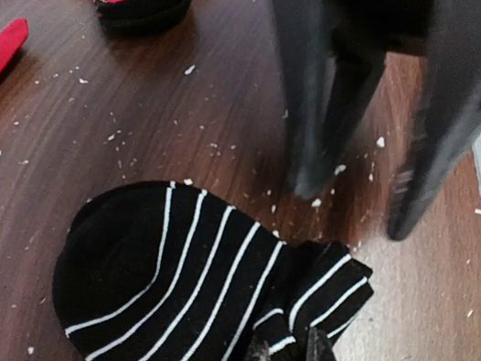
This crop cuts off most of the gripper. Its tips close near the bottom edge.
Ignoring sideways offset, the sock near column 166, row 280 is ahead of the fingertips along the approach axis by 0.5 inches.
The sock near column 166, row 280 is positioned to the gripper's left.
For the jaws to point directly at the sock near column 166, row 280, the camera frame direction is up.
